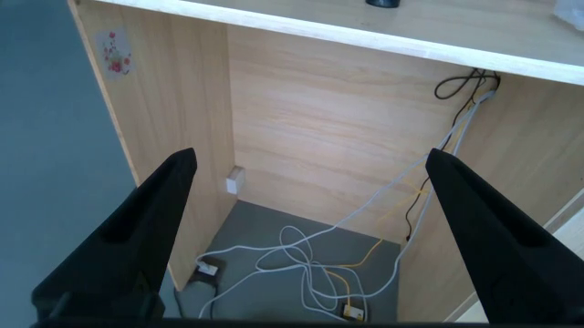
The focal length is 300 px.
### I'm trying to figure out how much farther back the spot at column 241, row 264 is than the spot at column 470, row 24. Any idea (millimeters)? No need to be exact. Write numbers in words.
seven hundred forty-four millimetres

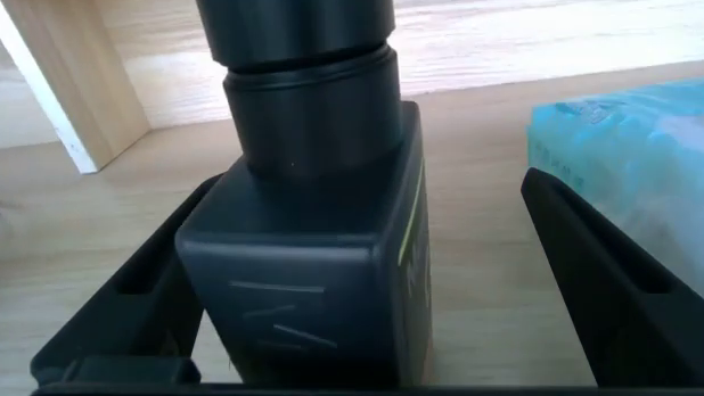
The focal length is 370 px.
### I'm trying to figure out how much farther back the spot at column 481, row 143 is than the pale blue packet near column 635, row 137. Any idea (millimeters)? No need to be exact. Write numbers in words.
one hundred fifty-six millimetres

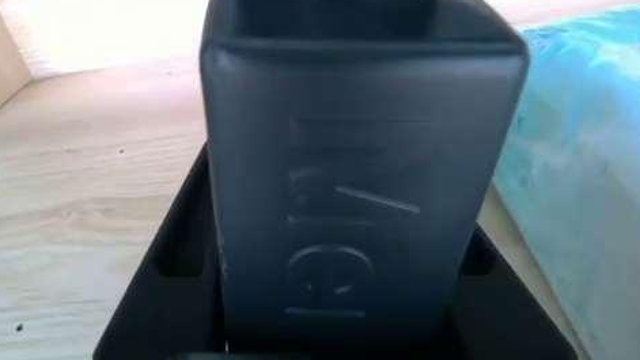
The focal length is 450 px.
### I'm trying to figure out how much farther back the spot at column 101, row 242 is than the spot at column 564, row 175. Any idea (millimeters)? No need to be exact. Write numbers in words.
eighty-seven millimetres

